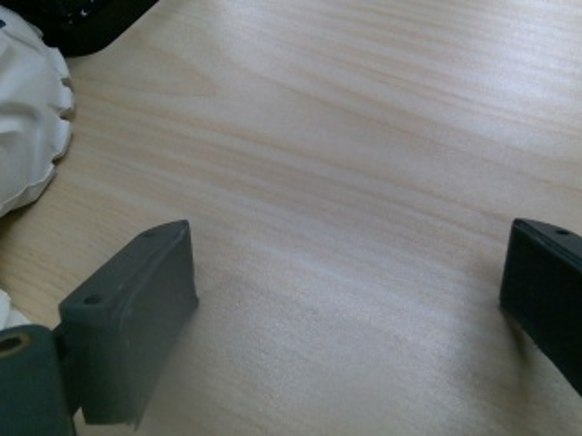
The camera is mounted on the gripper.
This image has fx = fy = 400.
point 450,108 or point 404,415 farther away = point 450,108
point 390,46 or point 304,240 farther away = point 390,46
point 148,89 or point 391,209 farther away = point 148,89
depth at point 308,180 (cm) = 12.1
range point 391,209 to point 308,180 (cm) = 2.7
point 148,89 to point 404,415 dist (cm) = 13.2
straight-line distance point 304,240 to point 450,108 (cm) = 6.9
